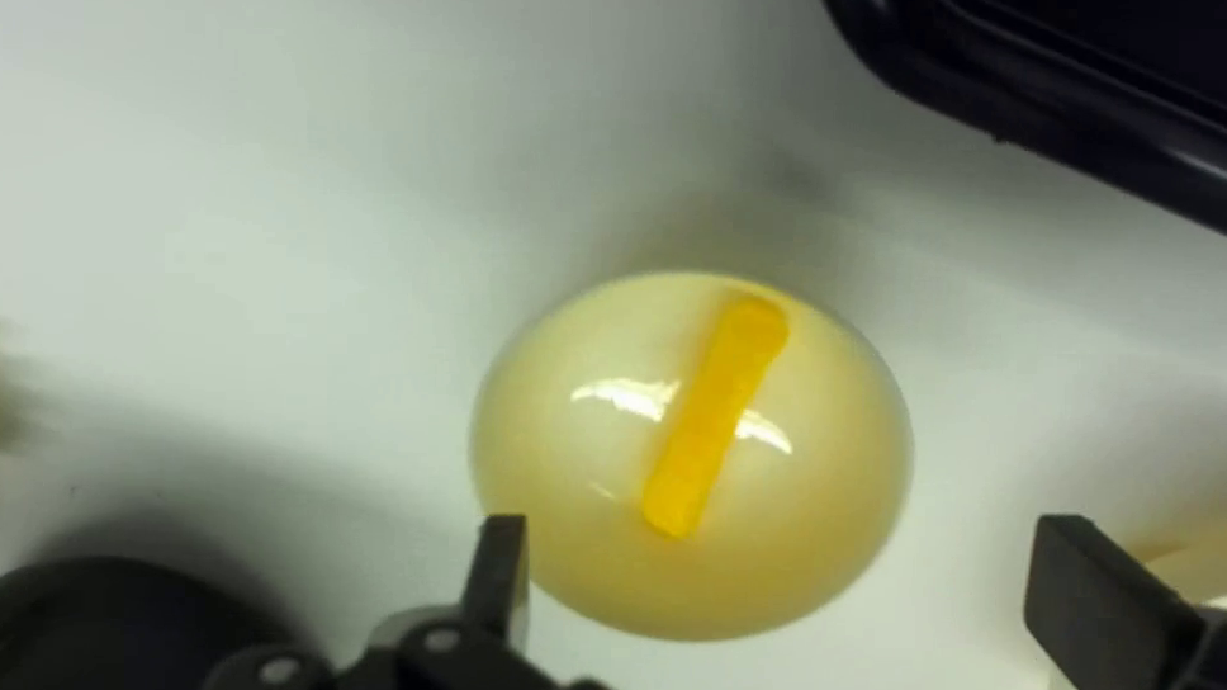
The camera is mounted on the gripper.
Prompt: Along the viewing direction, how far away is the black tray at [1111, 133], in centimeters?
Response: about 14.1 cm

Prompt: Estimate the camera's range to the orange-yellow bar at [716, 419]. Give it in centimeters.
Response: about 19.1 cm

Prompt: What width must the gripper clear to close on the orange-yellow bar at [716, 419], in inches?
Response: about 0.5 in

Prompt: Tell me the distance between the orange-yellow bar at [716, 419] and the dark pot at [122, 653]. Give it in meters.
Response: about 0.147 m

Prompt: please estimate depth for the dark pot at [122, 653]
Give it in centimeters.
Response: about 21.6 cm

